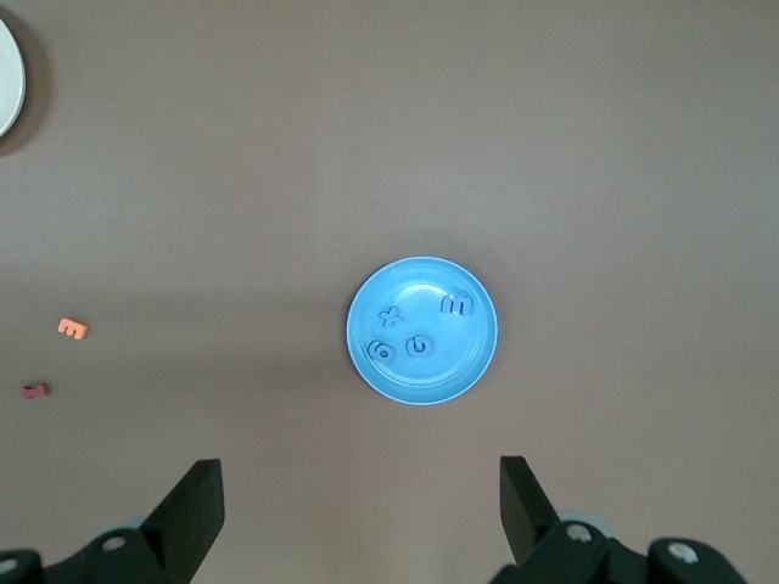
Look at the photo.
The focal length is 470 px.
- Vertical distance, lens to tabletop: 63 cm
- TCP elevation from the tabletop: 47 cm
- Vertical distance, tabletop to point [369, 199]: 0 cm
